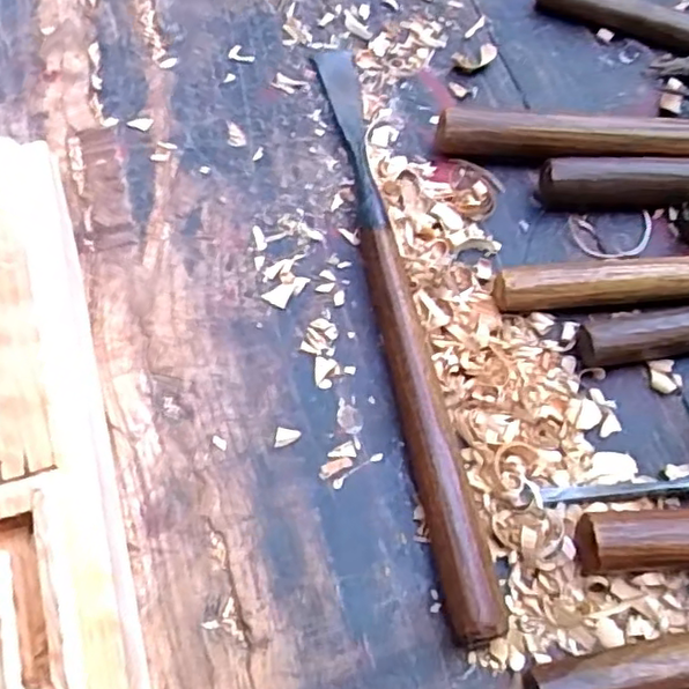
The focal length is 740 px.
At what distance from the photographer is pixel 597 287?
10.72 inches

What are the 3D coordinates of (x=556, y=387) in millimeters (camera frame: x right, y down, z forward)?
(78, 16, 270)

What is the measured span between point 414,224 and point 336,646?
0.161 meters

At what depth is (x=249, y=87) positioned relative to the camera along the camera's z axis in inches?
13.09

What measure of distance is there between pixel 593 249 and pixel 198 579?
0.197 m

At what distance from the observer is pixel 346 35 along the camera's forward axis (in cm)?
34.8

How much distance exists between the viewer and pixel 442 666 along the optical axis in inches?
9.13

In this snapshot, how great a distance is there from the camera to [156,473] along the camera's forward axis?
10.10 inches

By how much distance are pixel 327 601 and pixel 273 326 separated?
10.2 centimetres

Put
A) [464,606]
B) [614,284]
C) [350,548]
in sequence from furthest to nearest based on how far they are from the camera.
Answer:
[614,284] > [350,548] > [464,606]

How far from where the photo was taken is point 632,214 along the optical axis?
0.993ft

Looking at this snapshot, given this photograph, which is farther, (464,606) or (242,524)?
(242,524)

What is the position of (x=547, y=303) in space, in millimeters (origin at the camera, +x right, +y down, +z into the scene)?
(76, -15, 275)

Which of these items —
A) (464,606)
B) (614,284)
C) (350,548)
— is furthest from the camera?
(614,284)

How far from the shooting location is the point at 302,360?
27.5cm

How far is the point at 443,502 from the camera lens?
0.775 ft

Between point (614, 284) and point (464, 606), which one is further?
point (614, 284)

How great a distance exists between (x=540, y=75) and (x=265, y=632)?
26.6 cm

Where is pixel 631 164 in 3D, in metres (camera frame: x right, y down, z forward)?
(0.115, -0.072, 0.295)

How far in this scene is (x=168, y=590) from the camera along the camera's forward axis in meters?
0.241

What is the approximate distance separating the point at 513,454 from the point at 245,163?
0.164 metres

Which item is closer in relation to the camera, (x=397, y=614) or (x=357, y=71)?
(x=397, y=614)

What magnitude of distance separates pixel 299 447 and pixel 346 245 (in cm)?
8.6
